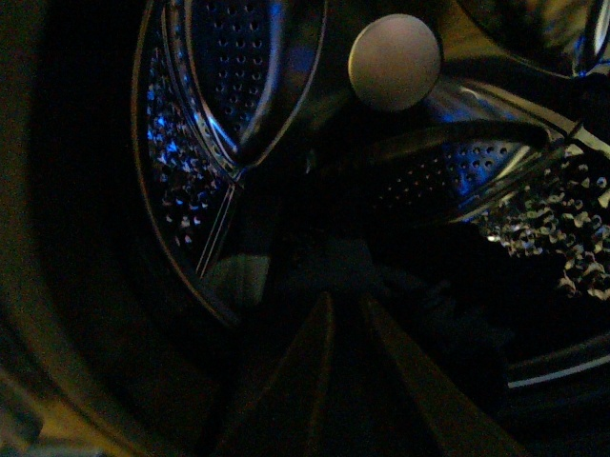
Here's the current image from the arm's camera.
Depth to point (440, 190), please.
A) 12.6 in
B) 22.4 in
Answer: B
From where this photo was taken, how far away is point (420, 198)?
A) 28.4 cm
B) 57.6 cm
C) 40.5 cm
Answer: B
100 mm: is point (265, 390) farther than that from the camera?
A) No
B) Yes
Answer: A
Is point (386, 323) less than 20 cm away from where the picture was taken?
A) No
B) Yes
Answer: B
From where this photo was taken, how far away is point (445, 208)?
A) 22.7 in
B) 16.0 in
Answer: A
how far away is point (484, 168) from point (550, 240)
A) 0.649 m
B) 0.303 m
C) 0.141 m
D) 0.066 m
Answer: C
